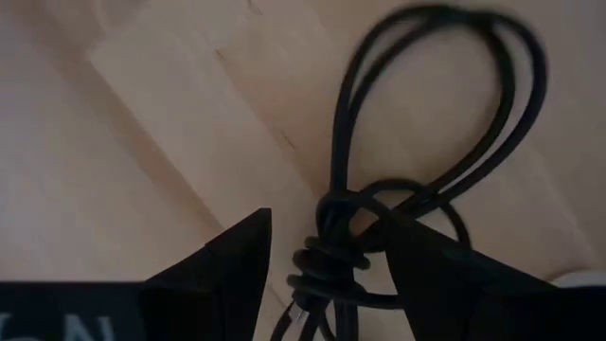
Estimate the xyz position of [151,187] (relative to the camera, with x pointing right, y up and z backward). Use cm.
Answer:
(-7.5, -0.7, -14.8)

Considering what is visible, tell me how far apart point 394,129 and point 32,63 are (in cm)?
16.7

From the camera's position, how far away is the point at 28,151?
14.5cm

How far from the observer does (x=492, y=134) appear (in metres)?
0.138

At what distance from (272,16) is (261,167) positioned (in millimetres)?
66

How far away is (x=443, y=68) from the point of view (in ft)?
0.444

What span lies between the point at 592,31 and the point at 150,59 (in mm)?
195

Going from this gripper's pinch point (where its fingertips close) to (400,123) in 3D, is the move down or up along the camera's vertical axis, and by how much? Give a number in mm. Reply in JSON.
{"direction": "up", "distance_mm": 42}

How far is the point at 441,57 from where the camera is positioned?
5.29 inches

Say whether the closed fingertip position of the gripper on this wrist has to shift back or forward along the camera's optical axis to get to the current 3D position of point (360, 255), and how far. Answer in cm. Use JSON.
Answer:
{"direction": "forward", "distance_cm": 3.1}

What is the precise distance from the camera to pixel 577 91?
0.137 m

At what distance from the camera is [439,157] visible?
0.469 ft

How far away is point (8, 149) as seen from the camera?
0.145m

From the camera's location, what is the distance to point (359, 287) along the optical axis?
14.3cm

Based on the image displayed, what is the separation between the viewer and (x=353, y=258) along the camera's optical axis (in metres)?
0.137

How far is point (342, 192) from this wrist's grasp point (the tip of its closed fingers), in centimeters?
3.1

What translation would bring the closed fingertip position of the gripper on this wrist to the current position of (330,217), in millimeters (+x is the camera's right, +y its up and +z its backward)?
(2, -1, -31)

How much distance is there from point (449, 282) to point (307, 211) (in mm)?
87

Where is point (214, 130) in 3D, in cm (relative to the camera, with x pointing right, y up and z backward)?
(-4.2, 2.0, -14.2)

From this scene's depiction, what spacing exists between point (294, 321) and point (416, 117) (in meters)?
0.118

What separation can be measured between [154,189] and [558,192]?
0.195 meters

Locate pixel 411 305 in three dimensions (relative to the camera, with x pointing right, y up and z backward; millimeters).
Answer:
(30, -37, -86)
